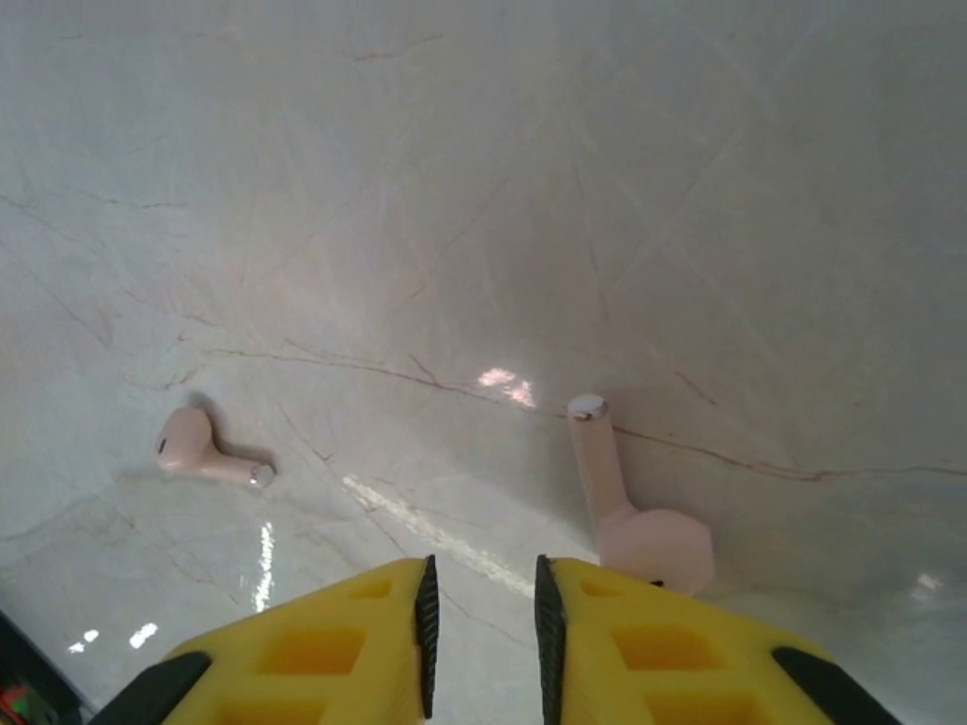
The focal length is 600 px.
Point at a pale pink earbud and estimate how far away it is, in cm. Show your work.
Pixel: (659, 544)
Edge pixels: (574, 447), (692, 592)
Size in pixels = √((692 - 574)² + (592 - 447)²) = 187 px
Physical size ≈ 2.7 cm
Distance = focal length × physical size / size in pixels = 600 × 2.7 / 187 = 8.7 cm
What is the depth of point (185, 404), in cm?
15.2
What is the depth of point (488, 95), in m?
0.083
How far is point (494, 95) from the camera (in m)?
0.083
